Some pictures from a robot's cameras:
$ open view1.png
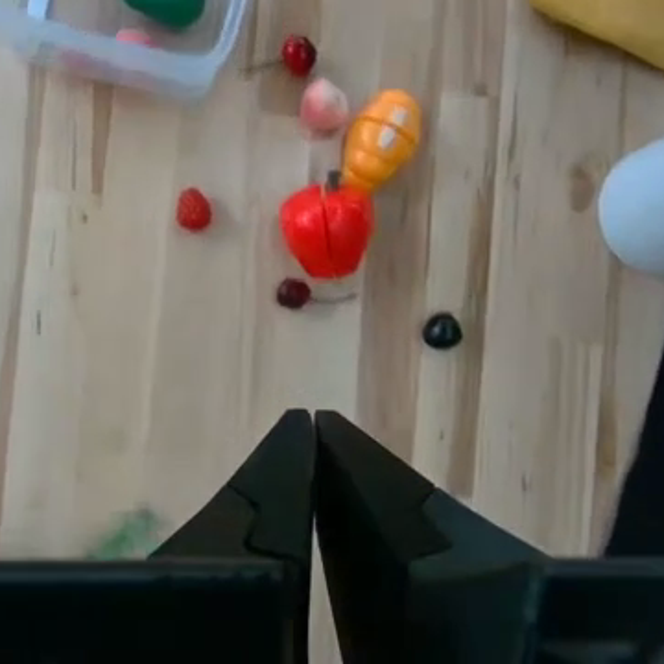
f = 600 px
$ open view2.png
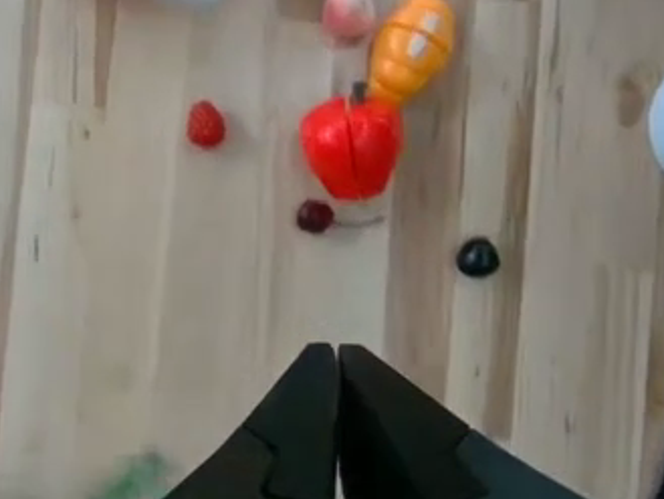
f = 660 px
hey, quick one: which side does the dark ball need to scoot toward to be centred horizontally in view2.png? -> left
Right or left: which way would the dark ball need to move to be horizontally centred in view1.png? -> left
